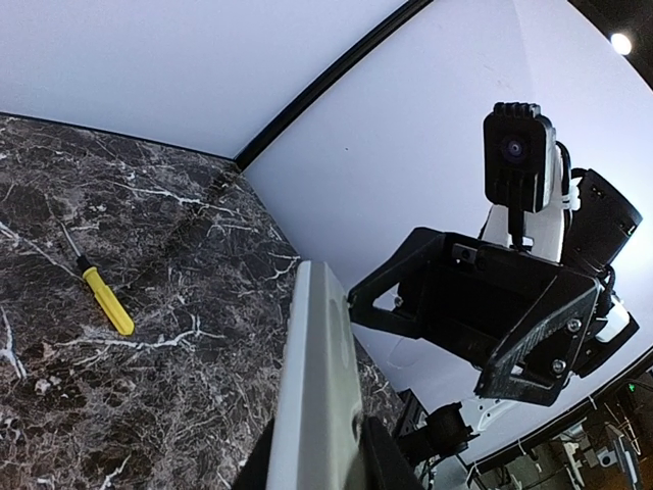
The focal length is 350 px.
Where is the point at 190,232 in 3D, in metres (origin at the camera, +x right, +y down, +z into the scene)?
(-0.203, -0.023, 0.533)

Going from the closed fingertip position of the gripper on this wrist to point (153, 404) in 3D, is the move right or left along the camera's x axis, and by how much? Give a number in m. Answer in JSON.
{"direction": "left", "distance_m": 0.167}

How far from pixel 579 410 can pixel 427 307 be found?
756 mm

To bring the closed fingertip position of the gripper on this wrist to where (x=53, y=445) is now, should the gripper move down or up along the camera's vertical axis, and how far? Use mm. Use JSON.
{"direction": "down", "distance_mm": 106}

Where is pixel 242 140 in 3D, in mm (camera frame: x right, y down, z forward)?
(-193, -271, 854)

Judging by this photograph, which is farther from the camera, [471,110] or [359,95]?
[359,95]

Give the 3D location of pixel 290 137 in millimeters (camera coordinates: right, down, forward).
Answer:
(-72, -282, 875)

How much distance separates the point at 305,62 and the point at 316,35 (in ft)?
0.256

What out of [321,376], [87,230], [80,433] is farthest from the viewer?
[87,230]

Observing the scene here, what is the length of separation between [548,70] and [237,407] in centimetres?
89.4

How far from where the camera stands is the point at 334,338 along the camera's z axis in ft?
0.349

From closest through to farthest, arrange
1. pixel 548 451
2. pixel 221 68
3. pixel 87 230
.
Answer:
1. pixel 87 230
2. pixel 221 68
3. pixel 548 451

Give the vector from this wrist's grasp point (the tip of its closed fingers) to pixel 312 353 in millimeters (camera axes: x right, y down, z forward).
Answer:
(-4, -25, 1)

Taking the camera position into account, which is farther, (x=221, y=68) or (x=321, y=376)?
(x=221, y=68)

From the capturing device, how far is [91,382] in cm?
26.0

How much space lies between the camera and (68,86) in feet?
1.306

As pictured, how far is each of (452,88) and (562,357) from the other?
73.9 cm

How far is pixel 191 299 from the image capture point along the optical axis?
442 mm

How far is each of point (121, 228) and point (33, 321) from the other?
19.3cm

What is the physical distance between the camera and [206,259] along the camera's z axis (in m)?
0.521

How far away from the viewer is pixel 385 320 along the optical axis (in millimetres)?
177

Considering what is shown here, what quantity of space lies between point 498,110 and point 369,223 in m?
0.653

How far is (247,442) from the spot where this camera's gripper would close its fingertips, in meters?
0.325

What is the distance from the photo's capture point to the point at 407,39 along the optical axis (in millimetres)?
742

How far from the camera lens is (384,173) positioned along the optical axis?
0.783 m

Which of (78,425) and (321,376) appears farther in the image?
(78,425)

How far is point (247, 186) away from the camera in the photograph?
0.815 metres
